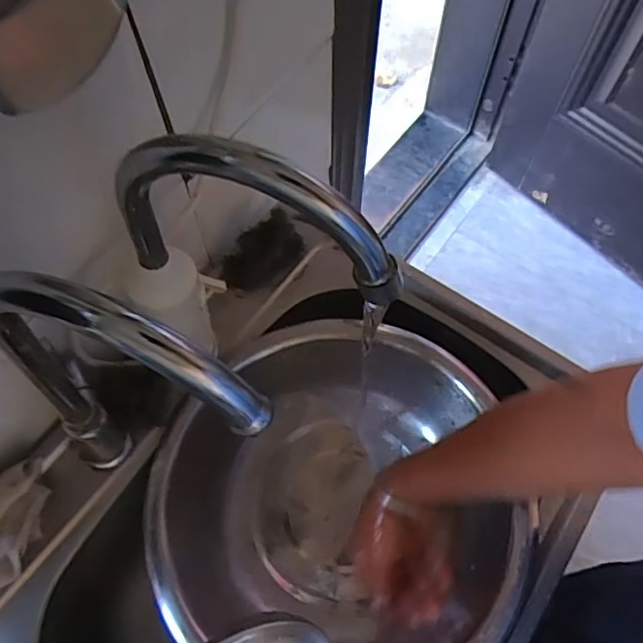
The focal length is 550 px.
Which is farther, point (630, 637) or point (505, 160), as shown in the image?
point (505, 160)

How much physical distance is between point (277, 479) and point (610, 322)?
1.084m

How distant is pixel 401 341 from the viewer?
533 mm

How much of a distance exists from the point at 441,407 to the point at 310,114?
367 mm

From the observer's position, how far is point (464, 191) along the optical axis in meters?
1.586

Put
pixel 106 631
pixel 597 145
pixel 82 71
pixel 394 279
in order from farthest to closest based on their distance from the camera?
1. pixel 597 145
2. pixel 106 631
3. pixel 82 71
4. pixel 394 279

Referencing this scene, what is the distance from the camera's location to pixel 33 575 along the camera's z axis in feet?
1.514

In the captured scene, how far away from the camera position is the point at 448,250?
4.900ft

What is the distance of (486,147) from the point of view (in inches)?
64.12

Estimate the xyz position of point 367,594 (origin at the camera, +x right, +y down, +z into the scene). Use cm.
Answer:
(4.6, 27.1, 55.0)

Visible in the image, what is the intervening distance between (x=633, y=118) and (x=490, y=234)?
44.5cm

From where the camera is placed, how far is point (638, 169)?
4.020ft

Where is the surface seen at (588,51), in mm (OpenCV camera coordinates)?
(567, -574, 1177)

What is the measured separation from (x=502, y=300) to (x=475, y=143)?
1.708ft

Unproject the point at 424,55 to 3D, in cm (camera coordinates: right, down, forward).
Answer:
(36.9, -95.0, 197.8)

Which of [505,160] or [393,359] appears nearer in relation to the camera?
[393,359]

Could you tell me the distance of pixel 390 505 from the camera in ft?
1.607

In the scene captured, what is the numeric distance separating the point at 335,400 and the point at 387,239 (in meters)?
0.940

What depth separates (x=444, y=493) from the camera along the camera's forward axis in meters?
0.459

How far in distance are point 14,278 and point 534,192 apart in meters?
1.479

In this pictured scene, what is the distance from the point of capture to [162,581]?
460 millimetres

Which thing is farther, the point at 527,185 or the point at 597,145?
the point at 527,185

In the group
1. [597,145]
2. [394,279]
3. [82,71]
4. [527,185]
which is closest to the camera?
[394,279]
